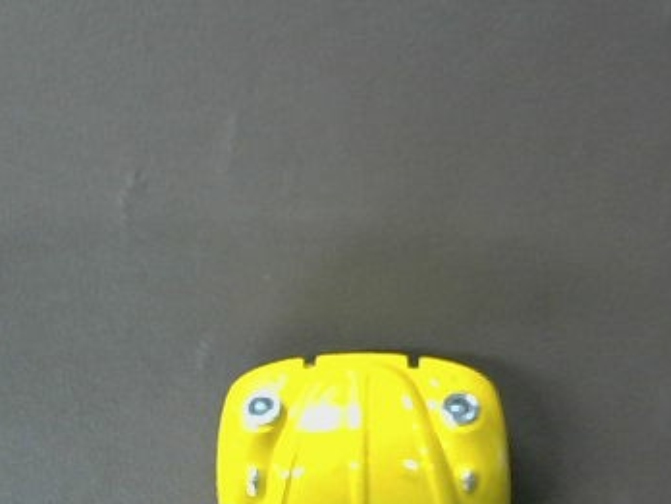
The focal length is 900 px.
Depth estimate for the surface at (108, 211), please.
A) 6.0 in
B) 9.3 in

A)

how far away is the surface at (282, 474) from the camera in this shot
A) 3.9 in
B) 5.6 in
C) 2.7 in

B)

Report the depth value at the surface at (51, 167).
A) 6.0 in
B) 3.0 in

A)

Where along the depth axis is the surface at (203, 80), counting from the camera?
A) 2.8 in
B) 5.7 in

B)

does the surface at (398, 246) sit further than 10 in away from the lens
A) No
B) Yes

A)

